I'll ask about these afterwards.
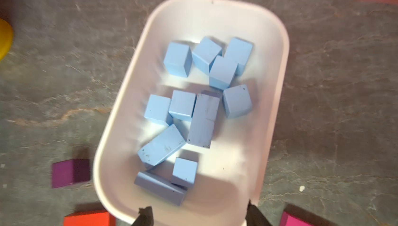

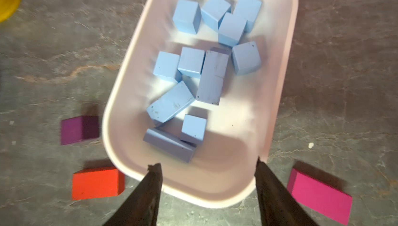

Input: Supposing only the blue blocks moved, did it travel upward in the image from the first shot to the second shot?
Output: yes
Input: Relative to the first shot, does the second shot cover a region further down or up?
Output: down
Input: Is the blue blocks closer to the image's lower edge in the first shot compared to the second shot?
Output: yes
